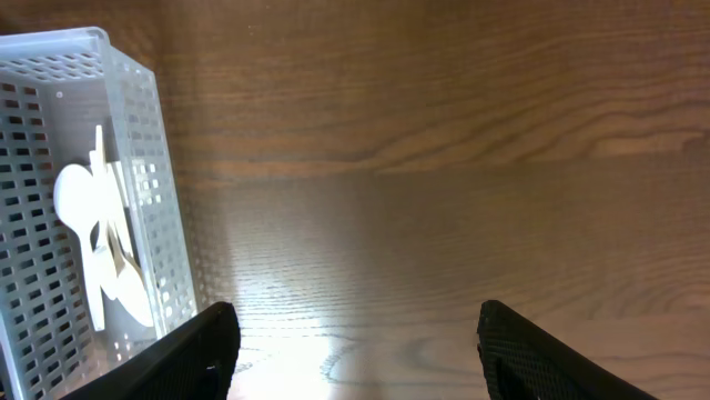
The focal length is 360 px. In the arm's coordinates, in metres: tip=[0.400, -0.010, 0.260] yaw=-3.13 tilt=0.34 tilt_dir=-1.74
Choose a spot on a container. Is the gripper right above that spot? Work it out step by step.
Container: at (74, 85)
Going straight down, the gripper lands at: (335, 208)
Gap right in the image ≈ -0.246 m
Gap up in the image ≈ 0.118 m
Image right, in the arm's axes = (cos(yaw), sin(yaw)) = (cos(-3.13), sin(-3.13)) = (-1.000, -0.012)
Image up, in the arm's axes = (-sin(yaw), cos(yaw)) = (0.012, -1.000)
Move = gap right × image right + gap up × image up = -0.246 × (-1.000, -0.012) + 0.118 × (0.012, -1.000) = (0.247, -0.115) m
New position = tip + move = (0.400, -0.010) + (0.247, -0.115) = (0.647, -0.125) m
Length of the move = √(0.247² + (-0.115)²) = 0.272 m
Lined up (within 0.02 m)? 0.272 ≥ 0.02, so no
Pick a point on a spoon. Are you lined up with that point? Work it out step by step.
Spoon: at (74, 192)
Going straight down, the gripper lands at: (335, 208)
Gap right in the image ≈ -0.249 m
Gap up in the image ≈ 0.016 m
Image right, in the arm's axes = (cos(yaw), sin(yaw)) = (cos(-3.13), sin(-3.13)) = (-1.000, -0.012)
Image up, in the arm's axes = (-sin(yaw), cos(yaw)) = (0.012, -1.000)
Move = gap right × image right + gap up × image up = -0.249 × (-1.000, -0.012) + 0.016 × (0.012, -1.000) = (0.249, -0.013) m
New position = tip + move = (0.400, -0.010) + (0.249, -0.013) = (0.649, -0.023) m
Length of the move = √(0.249² + (-0.013)²) = 0.249 m
Lined up (within 0.02 m)? 0.249 ≥ 0.02, so no
